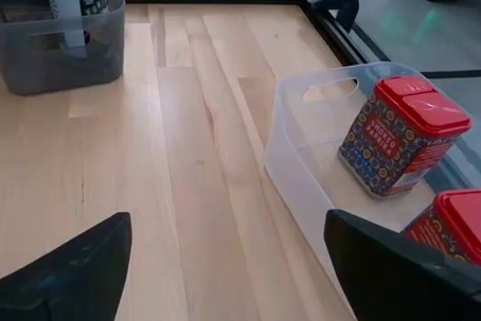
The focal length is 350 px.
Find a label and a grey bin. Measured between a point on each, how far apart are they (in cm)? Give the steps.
Label: pixel (376, 128), depth ≈ 28.8 cm
Grey bin: pixel (41, 66), depth ≈ 33.7 cm
Gap across the image ≈ 30.8 cm
Depth gap = 33.7 - 28.8 = 4.9 cm
Distance = √(gap across the image² + depth gap²) = √(30.8² + 4.9²) = 31.2 cm
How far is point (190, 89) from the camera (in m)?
0.39
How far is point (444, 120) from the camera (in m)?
0.25
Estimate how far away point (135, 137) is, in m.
0.34
